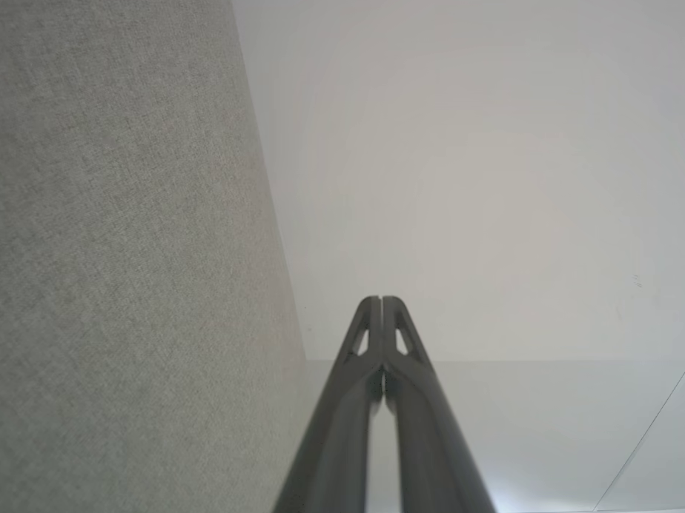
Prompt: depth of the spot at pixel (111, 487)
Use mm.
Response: ~173 mm

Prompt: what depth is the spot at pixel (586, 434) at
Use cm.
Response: ~76.0 cm

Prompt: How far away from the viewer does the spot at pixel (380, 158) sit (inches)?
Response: ~20.6 in

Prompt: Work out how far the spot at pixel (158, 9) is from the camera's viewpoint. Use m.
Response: ~0.223 m

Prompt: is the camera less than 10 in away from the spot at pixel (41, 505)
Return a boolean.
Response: true

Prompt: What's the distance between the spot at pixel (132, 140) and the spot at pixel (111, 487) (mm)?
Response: ~168 mm

